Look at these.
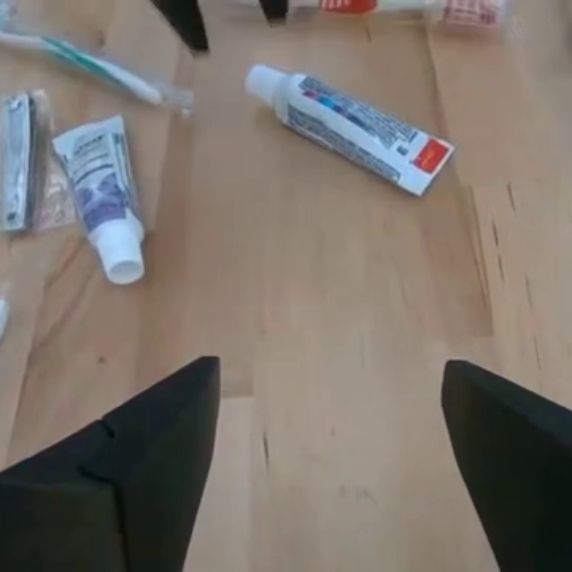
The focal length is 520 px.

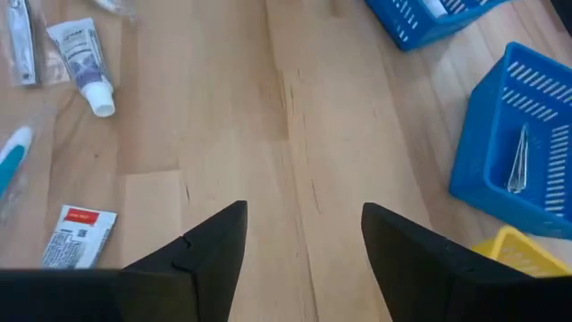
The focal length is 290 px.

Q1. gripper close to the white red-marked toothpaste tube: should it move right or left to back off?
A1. right

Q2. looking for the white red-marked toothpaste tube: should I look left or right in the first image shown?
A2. right

